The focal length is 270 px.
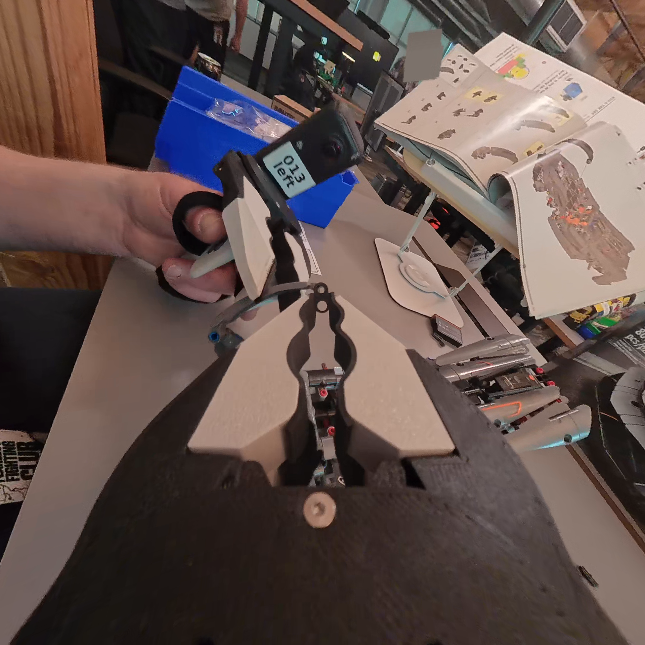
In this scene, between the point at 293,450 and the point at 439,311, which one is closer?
the point at 293,450

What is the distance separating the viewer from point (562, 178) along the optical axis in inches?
14.09

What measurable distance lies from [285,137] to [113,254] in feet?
0.579

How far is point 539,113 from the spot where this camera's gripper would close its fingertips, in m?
0.518

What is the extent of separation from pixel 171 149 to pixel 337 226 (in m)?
0.303

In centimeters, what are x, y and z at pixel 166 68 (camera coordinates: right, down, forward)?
(-60.0, -97.9, 104.2)

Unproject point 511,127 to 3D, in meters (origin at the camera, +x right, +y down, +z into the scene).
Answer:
(0.286, -0.295, 0.409)

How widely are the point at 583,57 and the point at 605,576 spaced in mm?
6675

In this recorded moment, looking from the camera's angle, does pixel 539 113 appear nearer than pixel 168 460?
No

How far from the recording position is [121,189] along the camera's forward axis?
20.8cm

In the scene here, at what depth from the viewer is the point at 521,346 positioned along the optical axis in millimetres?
292

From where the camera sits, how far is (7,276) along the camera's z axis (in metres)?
0.630

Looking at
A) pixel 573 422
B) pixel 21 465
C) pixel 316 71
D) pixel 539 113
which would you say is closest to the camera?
pixel 21 465

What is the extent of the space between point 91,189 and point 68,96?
41.9 cm

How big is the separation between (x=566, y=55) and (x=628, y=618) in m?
6.458

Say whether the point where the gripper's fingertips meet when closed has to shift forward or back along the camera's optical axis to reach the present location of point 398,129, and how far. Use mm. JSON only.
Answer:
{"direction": "forward", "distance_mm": 305}

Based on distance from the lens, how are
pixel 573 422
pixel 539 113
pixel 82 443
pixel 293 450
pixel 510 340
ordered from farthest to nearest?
pixel 539 113 → pixel 510 340 → pixel 573 422 → pixel 82 443 → pixel 293 450

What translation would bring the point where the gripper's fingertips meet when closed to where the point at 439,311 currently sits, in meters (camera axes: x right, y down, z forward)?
(0.214, -0.005, 0.344)

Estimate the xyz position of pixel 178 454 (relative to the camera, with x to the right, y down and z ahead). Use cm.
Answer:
(-3.3, 3.0, 6.2)

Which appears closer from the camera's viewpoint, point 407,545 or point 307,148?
point 407,545

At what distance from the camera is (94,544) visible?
0.048 metres

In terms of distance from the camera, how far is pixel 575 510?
0.318 metres

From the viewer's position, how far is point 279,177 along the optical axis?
23.7 cm

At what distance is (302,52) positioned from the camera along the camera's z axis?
165.83 inches

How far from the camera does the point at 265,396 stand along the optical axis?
76 mm

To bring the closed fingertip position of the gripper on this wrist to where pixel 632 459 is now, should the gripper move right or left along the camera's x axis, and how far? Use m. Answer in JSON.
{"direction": "right", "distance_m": 0.414}

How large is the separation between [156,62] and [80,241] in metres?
1.384
